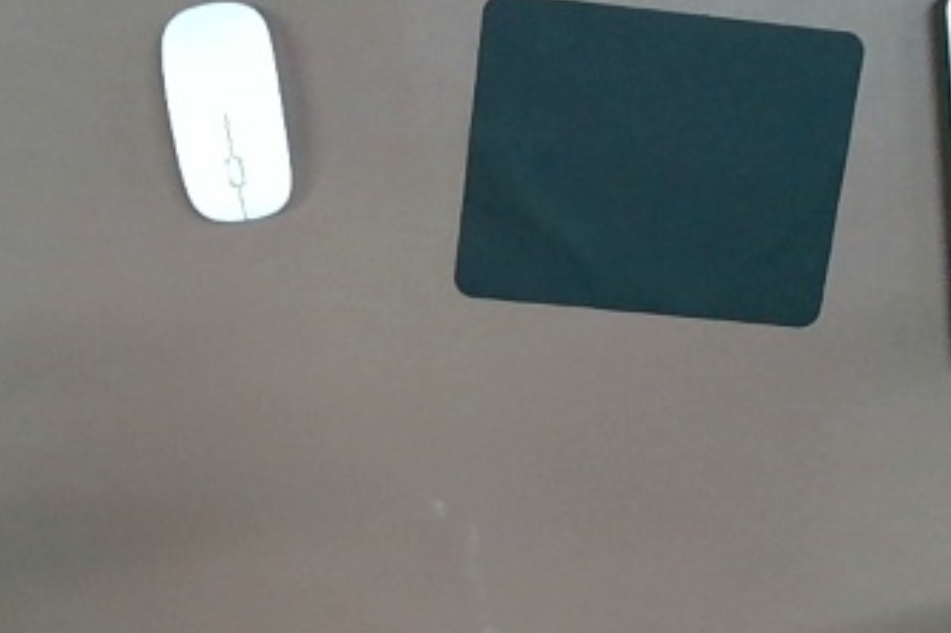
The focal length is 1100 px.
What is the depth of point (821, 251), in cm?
61.1
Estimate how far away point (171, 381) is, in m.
0.611
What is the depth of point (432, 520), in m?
0.632
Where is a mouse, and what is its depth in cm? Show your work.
Position in the image: (225, 100)
Edges: (210, 5), (241, 219)
Apparent size = √((241 − 210)² + (219 − 5)²) = 216 px
Real size ≈ 11.2 cm
Distance = focal length × real size ÷ apparent size = 1100 × 11.2 ÷ 216 = 57.0 cm
